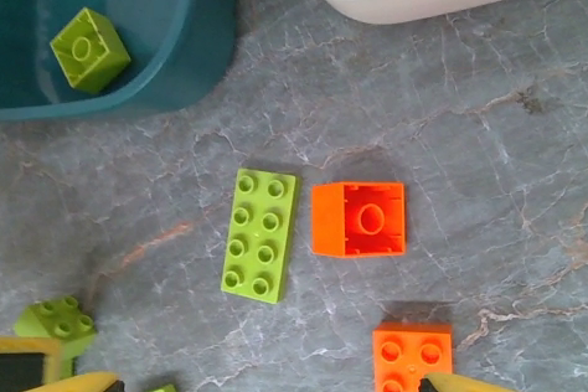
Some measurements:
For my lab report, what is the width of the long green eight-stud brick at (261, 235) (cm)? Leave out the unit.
3.3
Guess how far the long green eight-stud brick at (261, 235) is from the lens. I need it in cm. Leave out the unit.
23.9
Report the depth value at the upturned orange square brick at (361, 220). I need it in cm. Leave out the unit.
21.0
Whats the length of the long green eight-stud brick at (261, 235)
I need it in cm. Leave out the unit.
6.3
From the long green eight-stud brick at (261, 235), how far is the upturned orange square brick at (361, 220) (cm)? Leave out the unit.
5.3
